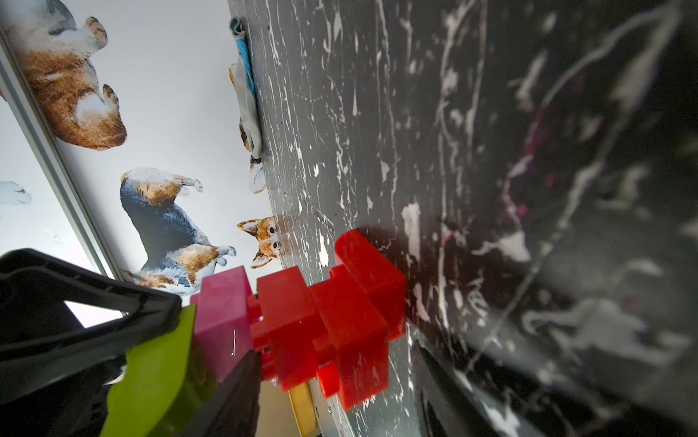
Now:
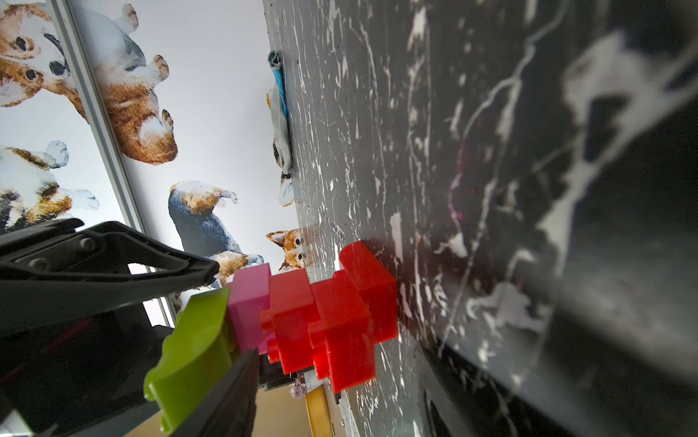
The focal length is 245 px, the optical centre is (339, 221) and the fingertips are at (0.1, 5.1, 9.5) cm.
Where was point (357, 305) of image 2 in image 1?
[373, 314]
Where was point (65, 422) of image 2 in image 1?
out of view
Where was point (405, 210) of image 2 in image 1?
[427, 201]
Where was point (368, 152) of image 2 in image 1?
[371, 131]
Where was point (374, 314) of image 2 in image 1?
[386, 318]
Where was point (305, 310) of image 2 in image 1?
[307, 323]
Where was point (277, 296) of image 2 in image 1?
[269, 306]
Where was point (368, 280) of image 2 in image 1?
[374, 280]
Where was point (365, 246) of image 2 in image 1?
[366, 240]
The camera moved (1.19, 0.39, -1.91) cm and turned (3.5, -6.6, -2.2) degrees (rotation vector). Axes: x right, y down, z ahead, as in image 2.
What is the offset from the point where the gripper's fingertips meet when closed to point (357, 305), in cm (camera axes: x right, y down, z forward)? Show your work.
Same point in image 1: (373, 314)
Lens distortion: small
Corrected for the turn = (373, 314) rotated by (-3.5, 6.6, 2.2) degrees = (400, 336)
Disparity in x = 400 − 357 = 43 px
Pixels from centre = 400 − 339 = 61 px
Depth = (focal length × move right − pixels from centre × move ahead) ÷ disparity = (245 × 1.19 − 61 × (-1.91)) ÷ 43 = (291.55 − (-116.51)) ÷ 43 = 408.06 ÷ 43 = 9.5 cm
Right of the camera ≈ 0.7 cm
Down from the camera ≈ 3.0 cm
From the fingertips = (right, down, depth) − fingertips = (0.7, 3.0, 9.5) − (0.1, 5.1, 9.5) = (0.6, -2.1, 0.0) cm
Is that point where the fingertips would close? no
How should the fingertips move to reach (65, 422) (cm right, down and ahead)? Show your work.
Same point in image 1: out of view, so can't triangulate
Depth ≈ 11.2 cm
Right of the camera ≈ -12.6 cm
Down from the camera ≈ 8.6 cm
From the fingertips = (right, down, depth) − fingertips = (-12.6, 8.6, 11.2) − (0.1, 5.1, 9.5) = (-12.7, 3.5, 1.7) cm
Is that point where the fingertips would close? no
